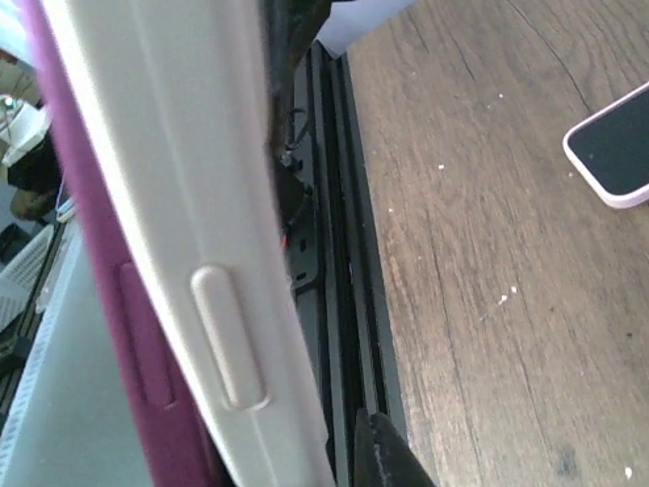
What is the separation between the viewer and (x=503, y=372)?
30.7 cm

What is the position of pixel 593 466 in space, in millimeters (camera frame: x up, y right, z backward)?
(-113, 136, -253)

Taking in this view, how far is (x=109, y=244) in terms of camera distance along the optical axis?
0.167ft

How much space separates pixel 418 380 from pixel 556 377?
0.286 feet

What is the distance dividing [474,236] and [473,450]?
0.151 metres

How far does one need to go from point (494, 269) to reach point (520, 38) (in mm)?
237

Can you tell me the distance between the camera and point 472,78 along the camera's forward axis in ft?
1.541

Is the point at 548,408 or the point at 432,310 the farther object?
the point at 432,310

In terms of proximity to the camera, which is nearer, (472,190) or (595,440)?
(595,440)

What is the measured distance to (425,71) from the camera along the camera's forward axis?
1.700 feet

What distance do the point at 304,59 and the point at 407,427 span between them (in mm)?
524

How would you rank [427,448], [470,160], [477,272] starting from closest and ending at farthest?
[427,448] → [477,272] → [470,160]

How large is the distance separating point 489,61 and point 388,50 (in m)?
0.145

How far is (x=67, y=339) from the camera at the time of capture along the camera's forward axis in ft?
2.182

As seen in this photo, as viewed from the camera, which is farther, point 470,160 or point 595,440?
point 470,160

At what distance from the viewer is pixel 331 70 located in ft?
2.124

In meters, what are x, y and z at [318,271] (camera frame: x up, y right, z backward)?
(-0.024, -0.005, -0.439)

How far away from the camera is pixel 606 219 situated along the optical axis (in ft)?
1.054

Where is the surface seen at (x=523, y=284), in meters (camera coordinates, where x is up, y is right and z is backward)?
(-0.027, 0.129, -0.331)

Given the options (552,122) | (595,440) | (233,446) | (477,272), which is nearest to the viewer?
(233,446)

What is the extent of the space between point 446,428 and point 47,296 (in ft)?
2.260

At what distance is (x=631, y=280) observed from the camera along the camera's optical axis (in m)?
0.292

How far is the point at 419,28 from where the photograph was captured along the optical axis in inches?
22.30
